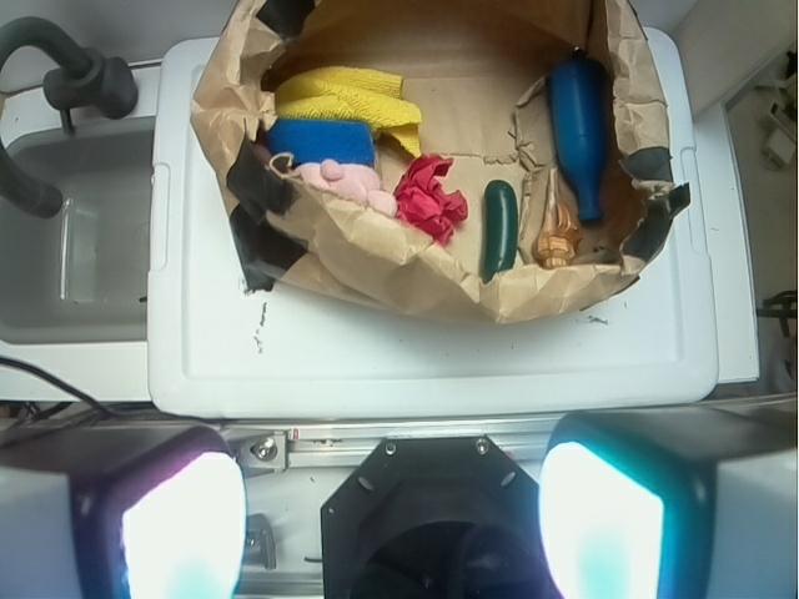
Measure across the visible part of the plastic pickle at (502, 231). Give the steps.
Real size ≈ 2.2 cm
Opposite edges: (483, 231), (517, 232)
Size in pixels = √((517 − 483)² + (232 − 231)²) = 34 px
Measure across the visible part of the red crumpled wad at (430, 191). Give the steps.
Real size ≈ 5.1 cm
Opposite edges: (404, 175), (467, 215)
Size in pixels = √((467 − 404)² + (215 − 175)²) = 75 px
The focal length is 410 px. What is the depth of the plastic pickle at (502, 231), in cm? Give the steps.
Depth = focal length × real size / size in pixels = 410 × 2.2 / 34 = 26.5 cm
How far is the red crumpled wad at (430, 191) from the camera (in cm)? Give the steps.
Depth = focal length × real size / size in pixels = 410 × 5.1 / 75 = 27.9 cm
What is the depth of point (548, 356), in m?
0.287
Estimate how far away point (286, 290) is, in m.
0.296
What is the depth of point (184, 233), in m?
0.302
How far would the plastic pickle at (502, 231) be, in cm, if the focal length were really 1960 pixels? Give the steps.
Depth = focal length × real size / size in pixels = 1960 × 2.2 / 34 = 126.8 cm
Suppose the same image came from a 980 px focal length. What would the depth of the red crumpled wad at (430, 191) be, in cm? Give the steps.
Depth = focal length × real size / size in pixels = 980 × 5.1 / 75 = 66.6 cm
